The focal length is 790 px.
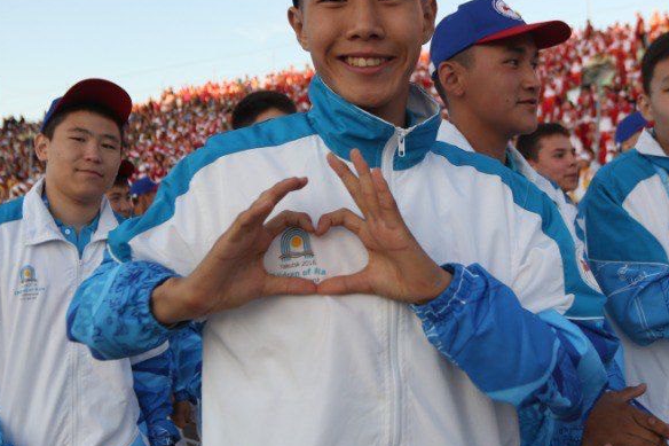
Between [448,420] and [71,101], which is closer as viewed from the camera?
[448,420]

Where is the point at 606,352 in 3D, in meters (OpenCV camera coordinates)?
(0.69, 0.33, 1.96)

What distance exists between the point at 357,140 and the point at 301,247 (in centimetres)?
25

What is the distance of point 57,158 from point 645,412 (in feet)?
7.03

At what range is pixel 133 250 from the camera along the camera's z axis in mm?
1489

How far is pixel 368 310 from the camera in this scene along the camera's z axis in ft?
4.51

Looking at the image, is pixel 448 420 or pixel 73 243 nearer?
pixel 448 420

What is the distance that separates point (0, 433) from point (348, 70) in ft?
5.80

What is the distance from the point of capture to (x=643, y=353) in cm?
263

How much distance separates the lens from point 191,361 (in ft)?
11.8

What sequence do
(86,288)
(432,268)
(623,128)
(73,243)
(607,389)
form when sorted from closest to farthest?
1. (432,268)
2. (86,288)
3. (607,389)
4. (73,243)
5. (623,128)

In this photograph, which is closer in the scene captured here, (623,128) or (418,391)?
(418,391)

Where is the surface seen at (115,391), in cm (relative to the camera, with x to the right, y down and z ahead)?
(-75, 58, 275)

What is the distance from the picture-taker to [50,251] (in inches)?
110

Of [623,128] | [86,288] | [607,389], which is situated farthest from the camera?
[623,128]

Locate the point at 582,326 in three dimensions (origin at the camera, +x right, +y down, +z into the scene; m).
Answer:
(0.59, 0.25, 1.85)

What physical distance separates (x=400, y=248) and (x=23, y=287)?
187 centimetres

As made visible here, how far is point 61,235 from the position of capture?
9.22 feet

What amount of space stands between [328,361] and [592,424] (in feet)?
2.48

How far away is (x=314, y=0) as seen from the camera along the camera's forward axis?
61.3 inches

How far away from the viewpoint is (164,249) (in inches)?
58.3

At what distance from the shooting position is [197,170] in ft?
4.95

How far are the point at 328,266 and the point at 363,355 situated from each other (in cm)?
17
